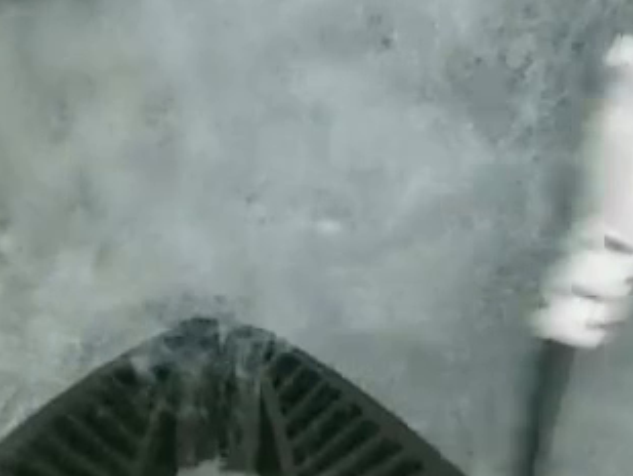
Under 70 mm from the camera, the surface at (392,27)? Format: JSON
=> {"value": false}
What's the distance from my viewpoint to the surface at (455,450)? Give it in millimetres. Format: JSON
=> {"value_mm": 132}
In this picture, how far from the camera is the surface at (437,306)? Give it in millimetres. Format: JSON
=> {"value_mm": 126}
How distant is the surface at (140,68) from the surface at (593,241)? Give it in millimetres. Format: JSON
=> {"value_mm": 63}
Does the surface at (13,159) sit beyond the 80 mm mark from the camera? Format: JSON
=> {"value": true}
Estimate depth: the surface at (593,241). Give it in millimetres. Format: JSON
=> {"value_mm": 125}
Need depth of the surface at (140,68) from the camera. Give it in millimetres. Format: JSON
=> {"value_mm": 110}
